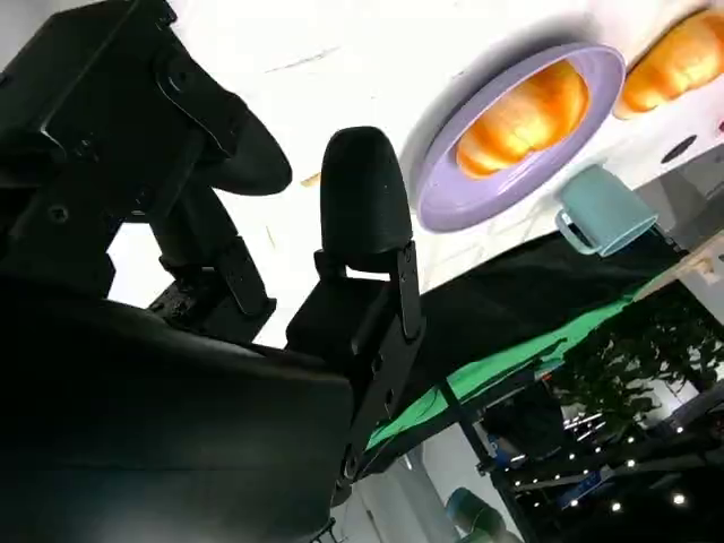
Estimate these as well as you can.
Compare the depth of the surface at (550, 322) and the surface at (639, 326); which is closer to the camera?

surface at (550, 322)

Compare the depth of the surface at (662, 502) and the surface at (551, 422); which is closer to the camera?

surface at (551, 422)

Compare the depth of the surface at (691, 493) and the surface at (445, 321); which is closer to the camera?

surface at (445, 321)

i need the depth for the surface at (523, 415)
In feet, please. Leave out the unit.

10

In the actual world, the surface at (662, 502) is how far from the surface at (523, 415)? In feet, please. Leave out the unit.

8

